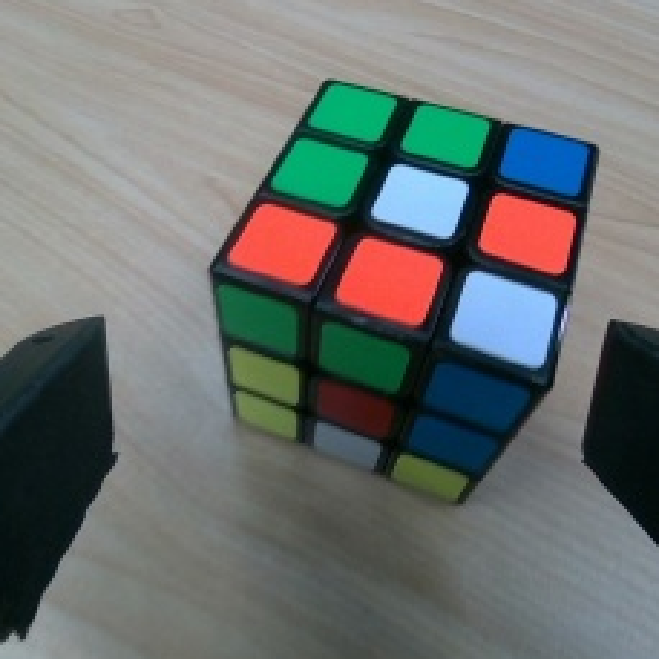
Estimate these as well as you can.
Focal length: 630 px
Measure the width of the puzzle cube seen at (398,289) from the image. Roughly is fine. That'd be about 5 cm.
